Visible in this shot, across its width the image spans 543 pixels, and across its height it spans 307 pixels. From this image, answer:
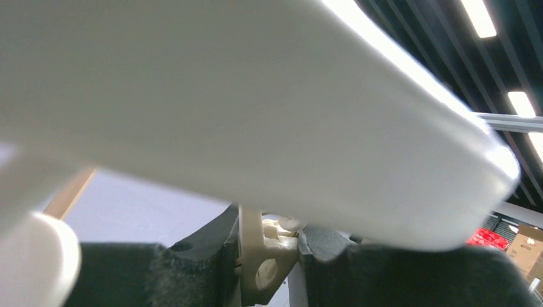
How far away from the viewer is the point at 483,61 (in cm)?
210.5

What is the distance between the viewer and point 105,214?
67.6cm

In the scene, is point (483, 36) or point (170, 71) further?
point (483, 36)

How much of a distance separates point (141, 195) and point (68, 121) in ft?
2.42

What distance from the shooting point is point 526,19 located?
1765mm

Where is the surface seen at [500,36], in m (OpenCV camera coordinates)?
(1.553, -0.823, 1.859)

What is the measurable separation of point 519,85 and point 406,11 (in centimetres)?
102.4

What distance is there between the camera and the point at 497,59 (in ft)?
6.64

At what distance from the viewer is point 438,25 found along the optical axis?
6.852 ft

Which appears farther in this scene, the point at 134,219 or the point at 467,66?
the point at 467,66

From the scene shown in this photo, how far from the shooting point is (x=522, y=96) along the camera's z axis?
2131 mm

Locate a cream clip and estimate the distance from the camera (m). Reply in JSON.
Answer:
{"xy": [266, 256], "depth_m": 0.076}

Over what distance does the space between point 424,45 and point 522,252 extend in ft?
7.00

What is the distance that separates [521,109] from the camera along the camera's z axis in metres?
2.22

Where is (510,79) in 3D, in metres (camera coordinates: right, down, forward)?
(1.816, -0.588, 2.078)

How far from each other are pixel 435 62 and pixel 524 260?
1.95 metres

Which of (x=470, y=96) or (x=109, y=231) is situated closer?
(x=109, y=231)

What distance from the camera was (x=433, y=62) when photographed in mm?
2362
